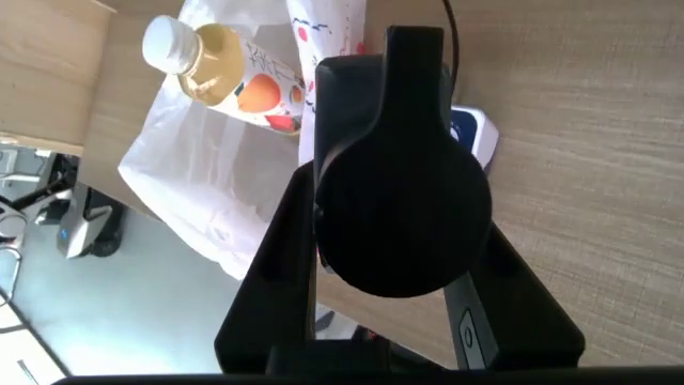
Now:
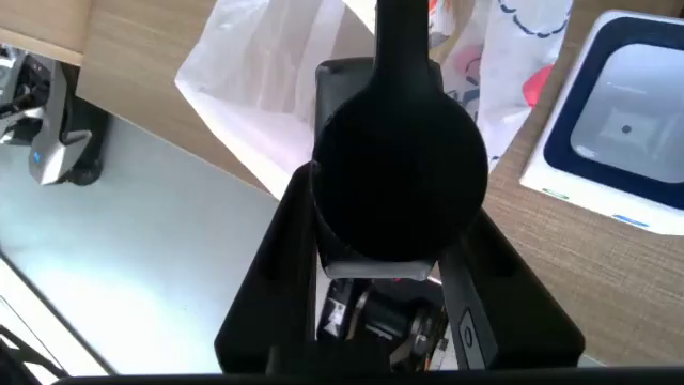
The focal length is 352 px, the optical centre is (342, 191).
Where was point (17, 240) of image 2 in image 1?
[47, 313]
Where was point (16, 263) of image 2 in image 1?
[44, 337]
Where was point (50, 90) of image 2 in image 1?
[77, 174]
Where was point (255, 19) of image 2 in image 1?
[181, 118]
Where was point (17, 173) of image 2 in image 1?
[48, 251]
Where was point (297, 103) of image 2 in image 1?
[219, 176]
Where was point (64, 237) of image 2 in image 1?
[87, 308]
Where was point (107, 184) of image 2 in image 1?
[125, 254]
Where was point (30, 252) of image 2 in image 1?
[59, 325]
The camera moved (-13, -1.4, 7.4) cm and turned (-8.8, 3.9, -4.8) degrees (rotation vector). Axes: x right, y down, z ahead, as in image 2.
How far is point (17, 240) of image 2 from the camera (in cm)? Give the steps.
Same point in image 1: (47, 313)
Lens distortion: small
With the camera's turn undone = (47, 313) rotated by (8.8, -3.9, 4.8) degrees = (8, 234)
Disparity in x = 8 - 17 = -9 px, too small to triangulate
Depth by eye: about 206.7 cm
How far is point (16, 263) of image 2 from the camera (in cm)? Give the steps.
Same point in image 1: (44, 337)
Lens distortion: small
With the camera's turn undone = (44, 337) rotated by (8.8, -3.9, 4.8) degrees = (6, 258)
Disparity in x = 6 - 16 = -10 px
Pixels from centre = 6 - 342 = -336 px
Depth = (focal length * move right - pixels from centre * move ahead) / disparity = (352 * (-13) - (-336) * 7.4) / (-10) = (-4576 - (-2486.4)) / (-10) = -2089.6 / (-10) = 209.0 cm
